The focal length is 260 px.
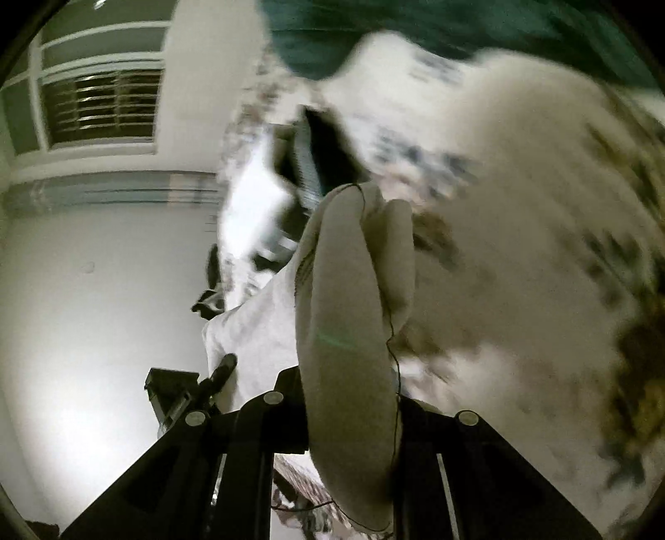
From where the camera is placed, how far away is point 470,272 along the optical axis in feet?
0.597

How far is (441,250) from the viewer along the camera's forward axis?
20.4 centimetres

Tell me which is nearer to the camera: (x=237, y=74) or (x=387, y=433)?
(x=387, y=433)

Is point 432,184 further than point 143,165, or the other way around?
point 143,165

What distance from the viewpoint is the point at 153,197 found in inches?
66.24

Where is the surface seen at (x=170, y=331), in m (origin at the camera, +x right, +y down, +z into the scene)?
(-1.296, 0.400, 1.751)

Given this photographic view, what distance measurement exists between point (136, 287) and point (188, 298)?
1.595 ft

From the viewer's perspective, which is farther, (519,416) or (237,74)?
(237,74)

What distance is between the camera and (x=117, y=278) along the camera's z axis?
1.579 m

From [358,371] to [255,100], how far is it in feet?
2.791

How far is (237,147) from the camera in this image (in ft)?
2.568

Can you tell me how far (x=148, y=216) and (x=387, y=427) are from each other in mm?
2478

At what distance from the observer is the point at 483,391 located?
0.166 meters

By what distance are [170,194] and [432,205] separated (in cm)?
218.8

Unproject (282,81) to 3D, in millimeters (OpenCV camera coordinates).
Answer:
(-115, -471, 460)

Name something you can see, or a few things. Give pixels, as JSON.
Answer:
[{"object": "garment", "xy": [349, 312]}]

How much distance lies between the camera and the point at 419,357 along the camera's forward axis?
0.738 feet

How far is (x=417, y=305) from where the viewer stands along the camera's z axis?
0.744ft
